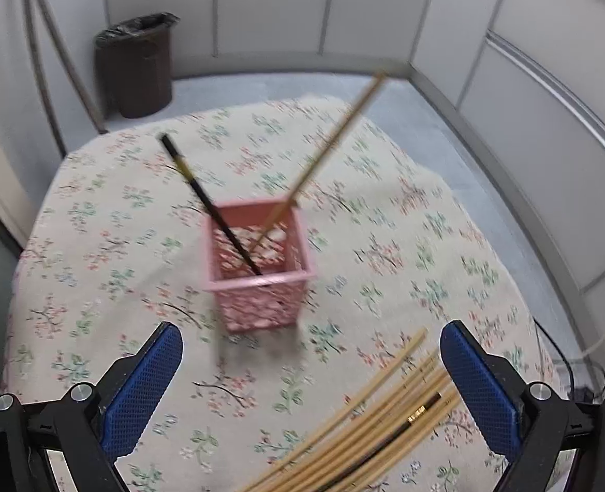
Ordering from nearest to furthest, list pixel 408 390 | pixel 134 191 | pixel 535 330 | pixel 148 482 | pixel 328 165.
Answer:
1. pixel 148 482
2. pixel 408 390
3. pixel 535 330
4. pixel 134 191
5. pixel 328 165

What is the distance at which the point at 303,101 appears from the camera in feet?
1.616

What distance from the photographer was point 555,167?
606mm

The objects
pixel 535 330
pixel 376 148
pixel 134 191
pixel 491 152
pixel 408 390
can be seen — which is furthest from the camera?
pixel 491 152

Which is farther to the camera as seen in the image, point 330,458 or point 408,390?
point 408,390

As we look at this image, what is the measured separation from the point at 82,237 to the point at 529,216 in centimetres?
100.3

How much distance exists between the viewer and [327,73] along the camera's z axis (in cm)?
116.5

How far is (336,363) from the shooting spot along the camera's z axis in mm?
278

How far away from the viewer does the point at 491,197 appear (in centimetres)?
84.0

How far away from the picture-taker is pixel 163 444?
0.216m

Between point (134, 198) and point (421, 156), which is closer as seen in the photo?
point (134, 198)

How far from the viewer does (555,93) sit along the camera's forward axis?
1.775ft

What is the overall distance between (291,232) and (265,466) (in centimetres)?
20.1

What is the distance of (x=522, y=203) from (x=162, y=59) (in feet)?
3.835

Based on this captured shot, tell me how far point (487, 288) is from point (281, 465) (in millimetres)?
295

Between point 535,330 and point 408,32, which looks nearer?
point 535,330

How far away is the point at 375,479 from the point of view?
0.709ft

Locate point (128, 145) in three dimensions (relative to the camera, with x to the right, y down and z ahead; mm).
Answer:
(-264, -149, 413)

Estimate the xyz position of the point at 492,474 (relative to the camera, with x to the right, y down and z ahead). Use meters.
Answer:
(0.184, 0.227, 0.210)

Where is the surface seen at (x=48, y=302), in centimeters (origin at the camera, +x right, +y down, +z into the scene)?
(-28.4, 6.5, 26.9)

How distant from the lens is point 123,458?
200mm

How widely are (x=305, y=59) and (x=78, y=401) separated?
1296 millimetres

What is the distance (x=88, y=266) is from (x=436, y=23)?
4.255 feet
